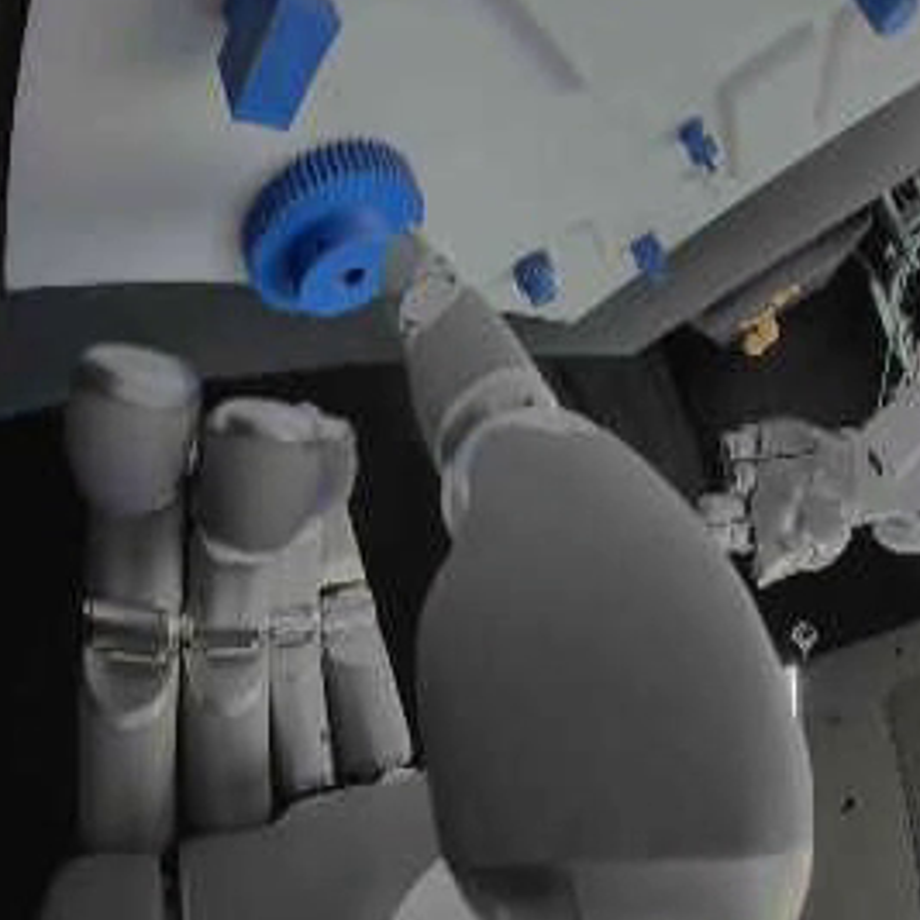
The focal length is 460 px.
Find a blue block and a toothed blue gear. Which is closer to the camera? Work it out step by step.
Blue block: at (280, 18), depth: about 5.6 cm
Toothed blue gear: at (315, 242), depth: about 12.5 cm
Compare the depths: 5.6 < 12.5
Answer: blue block
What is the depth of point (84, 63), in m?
0.06
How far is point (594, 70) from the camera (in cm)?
11.5
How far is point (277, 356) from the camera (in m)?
0.23
